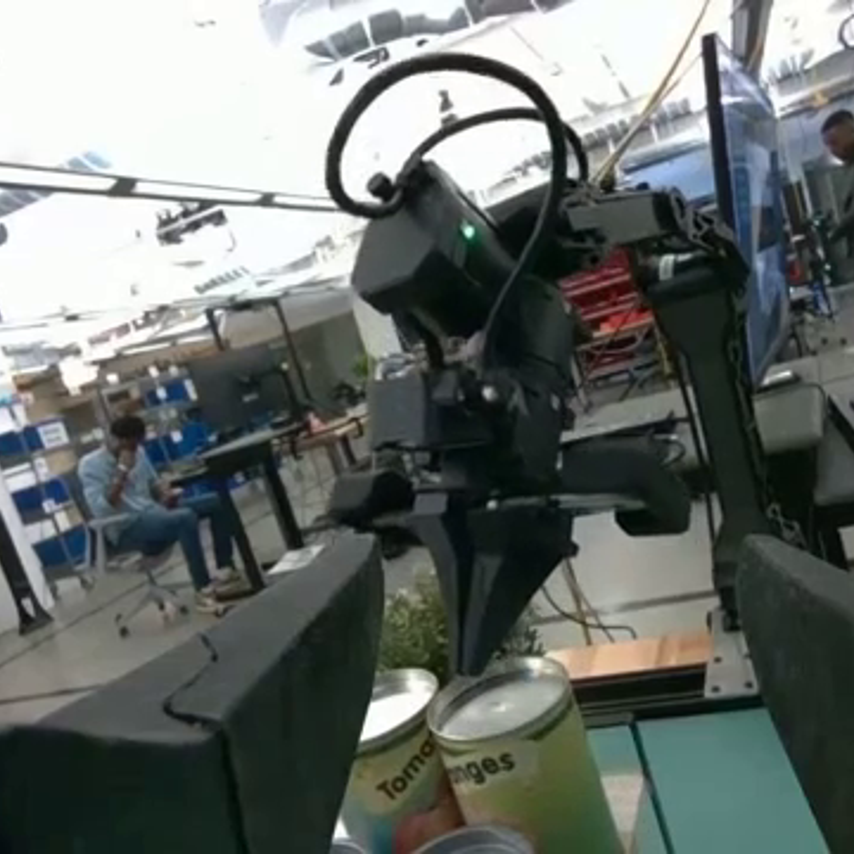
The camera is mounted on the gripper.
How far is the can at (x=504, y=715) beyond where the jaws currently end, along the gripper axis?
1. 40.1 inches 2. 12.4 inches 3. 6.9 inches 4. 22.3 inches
3. 6.9 inches
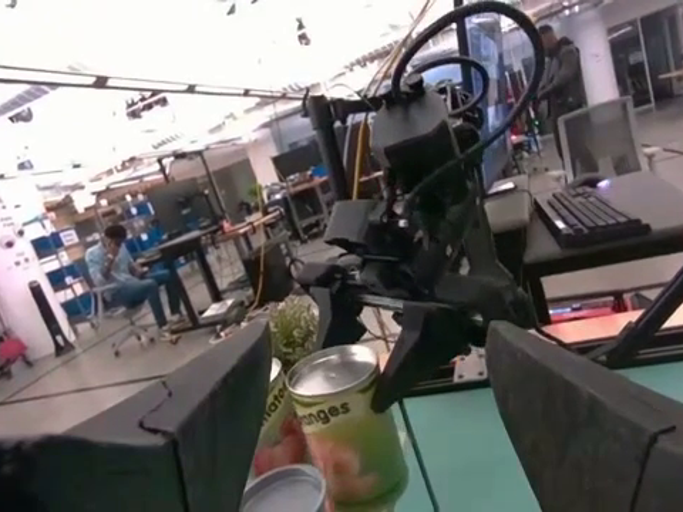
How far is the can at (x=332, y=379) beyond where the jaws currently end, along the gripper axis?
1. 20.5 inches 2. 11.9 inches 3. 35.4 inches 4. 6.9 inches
4. 6.9 inches
